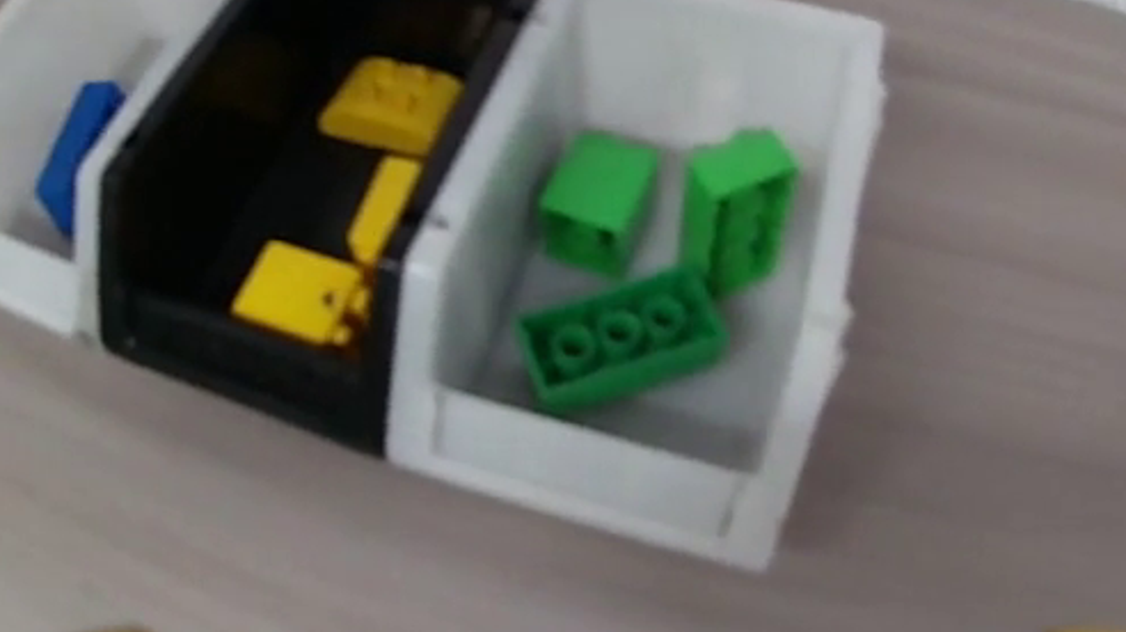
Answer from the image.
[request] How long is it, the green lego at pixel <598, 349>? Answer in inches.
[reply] 2.6 inches.
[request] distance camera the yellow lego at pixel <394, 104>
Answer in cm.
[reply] 37.9 centimeters.
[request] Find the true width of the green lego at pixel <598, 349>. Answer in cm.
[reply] 3.5 centimeters.
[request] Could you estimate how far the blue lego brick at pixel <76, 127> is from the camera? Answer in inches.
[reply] 14.5 inches.
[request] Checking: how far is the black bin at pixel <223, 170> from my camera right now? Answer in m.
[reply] 0.351 meters.
